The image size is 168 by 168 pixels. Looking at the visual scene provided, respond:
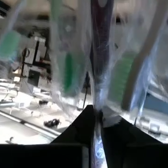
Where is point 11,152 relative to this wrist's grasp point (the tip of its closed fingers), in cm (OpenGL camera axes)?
(-2.8, 0.4, 7.4)

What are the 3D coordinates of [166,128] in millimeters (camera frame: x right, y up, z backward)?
(1887, -1015, -3386)

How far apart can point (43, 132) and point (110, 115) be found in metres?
3.684

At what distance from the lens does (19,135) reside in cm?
351.6

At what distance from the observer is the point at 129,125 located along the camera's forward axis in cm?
6.9

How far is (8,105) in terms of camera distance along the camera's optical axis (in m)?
4.260

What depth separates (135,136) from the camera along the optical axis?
6.0cm

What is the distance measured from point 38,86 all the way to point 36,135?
4.318 ft

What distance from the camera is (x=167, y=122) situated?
3.329m

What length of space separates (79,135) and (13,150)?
0.103 feet

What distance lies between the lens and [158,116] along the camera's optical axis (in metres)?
3.419

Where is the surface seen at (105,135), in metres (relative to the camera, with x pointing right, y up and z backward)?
(0.012, -0.028, -0.081)

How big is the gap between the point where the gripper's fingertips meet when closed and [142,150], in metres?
0.064

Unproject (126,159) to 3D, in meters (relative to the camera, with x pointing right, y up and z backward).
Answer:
(0.017, -0.031, -0.060)

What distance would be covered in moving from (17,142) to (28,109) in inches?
46.37

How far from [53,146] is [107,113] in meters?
0.056

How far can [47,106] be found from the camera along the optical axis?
4.426m

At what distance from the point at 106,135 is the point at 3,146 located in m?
0.057

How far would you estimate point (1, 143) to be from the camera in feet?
10.622

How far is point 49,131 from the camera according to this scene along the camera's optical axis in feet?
11.464
